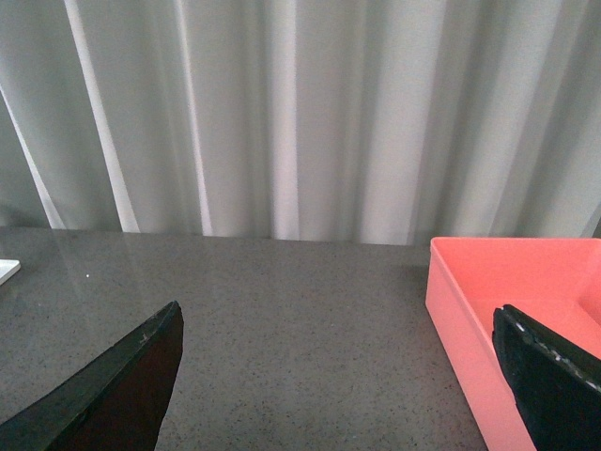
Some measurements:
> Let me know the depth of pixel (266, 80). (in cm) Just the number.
59.3
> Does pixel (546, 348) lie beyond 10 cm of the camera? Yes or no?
No.
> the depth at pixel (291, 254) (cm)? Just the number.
65.8
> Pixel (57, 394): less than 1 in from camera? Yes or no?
No.
